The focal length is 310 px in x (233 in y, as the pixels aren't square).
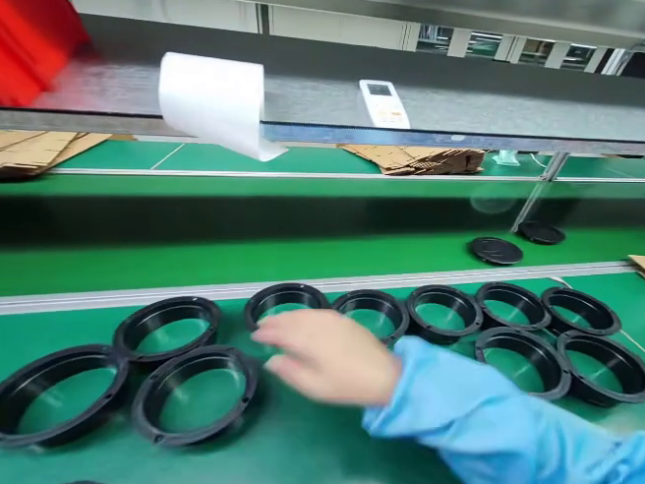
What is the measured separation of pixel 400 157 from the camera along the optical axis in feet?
3.856

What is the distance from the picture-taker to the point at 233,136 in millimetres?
345

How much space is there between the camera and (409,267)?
142.7 cm

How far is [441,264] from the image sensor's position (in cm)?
142.5

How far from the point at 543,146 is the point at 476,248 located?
0.352m

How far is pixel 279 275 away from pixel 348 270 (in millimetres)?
298

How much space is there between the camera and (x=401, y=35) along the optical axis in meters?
1.818

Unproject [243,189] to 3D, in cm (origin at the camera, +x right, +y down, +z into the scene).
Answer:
(-27.8, -25.9, 117.8)

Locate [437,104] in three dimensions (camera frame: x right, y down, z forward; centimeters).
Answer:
(18.3, -29.4, 45.0)

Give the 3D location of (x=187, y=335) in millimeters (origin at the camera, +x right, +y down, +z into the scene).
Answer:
(-194, 178, 533)

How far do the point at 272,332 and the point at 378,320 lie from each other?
0.245 meters

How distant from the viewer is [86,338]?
0.870 m

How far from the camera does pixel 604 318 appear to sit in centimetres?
49.6

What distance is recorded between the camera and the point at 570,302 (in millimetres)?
535

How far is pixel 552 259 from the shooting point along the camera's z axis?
68.8 cm
